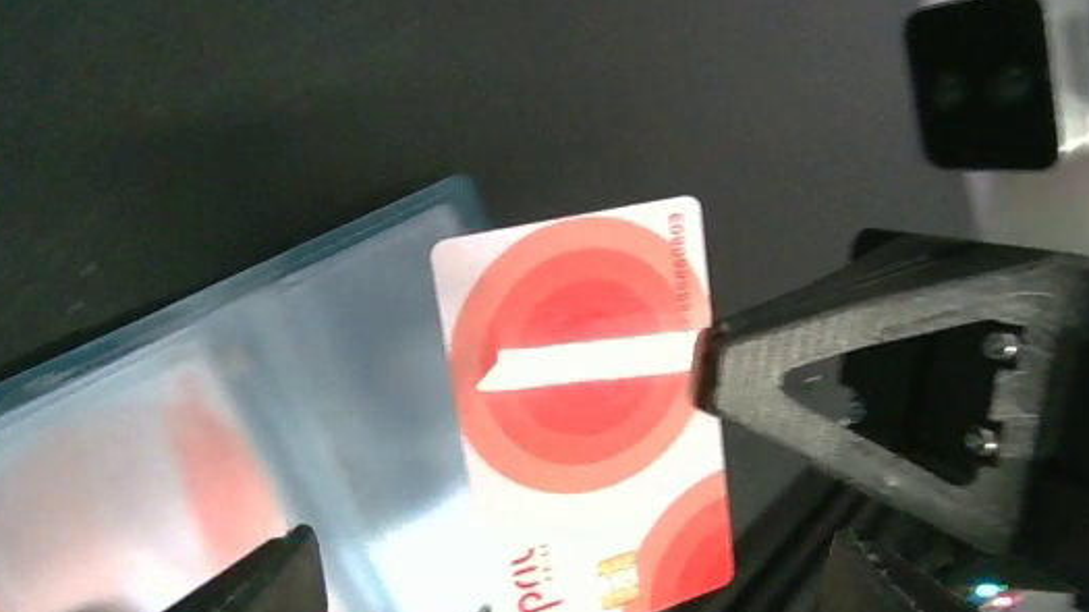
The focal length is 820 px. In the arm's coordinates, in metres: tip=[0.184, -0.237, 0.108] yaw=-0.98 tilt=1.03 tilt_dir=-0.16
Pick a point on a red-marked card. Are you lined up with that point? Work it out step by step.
Red-marked card: at (594, 455)
Going straight down, the gripper lands at: (214, 543)
Error right in the picture ~ 0.047 m
Error up in the picture ~ 0.017 m
Picture right, in the arm's axes = (cos(yaw), sin(yaw)) = (cos(-0.98), sin(-0.98)) = (0.557, -0.830)
Picture up, in the arm's axes = (-sin(yaw), cos(yaw)) = (0.830, 0.557)
Move = error right * picture right + error up * picture up = 0.047 * (0.557, -0.830) + 0.017 * (0.830, 0.557) = (0.040, -0.030) m
New position = tip + move = (0.184, -0.237) + (0.040, -0.030) = (0.224, -0.267) m
Length of the move = sqrt(0.040**2 + (-0.030)**2) = 0.050 m
Lined up (within 0.02 m)? 0.050 >= 0.02, so no
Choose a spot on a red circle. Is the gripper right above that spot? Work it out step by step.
Red circle: at (579, 279)
Going straight down, the gripper lands at: (214, 543)
Error right in the picture ~ 0.034 m
Error up in the picture ~ 0.048 m
Picture right, in the arm's axes = (cos(yaw), sin(yaw)) = (cos(-0.98), sin(-0.98)) = (0.557, -0.830)
Picture up, in the arm's axes = (-sin(yaw), cos(yaw)) = (0.830, 0.557)
Move = error right * picture right + error up * picture up = 0.034 * (0.557, -0.830) + 0.048 * (0.830, 0.557) = (0.059, -0.001) m
New position = tip + move = (0.184, -0.237) + (0.059, -0.001) = (0.243, -0.238) m
Length of the move = sqrt(0.059**2 + (-0.001)**2) = 0.059 m
Lined up (within 0.02 m)? 0.059 >= 0.02, so no
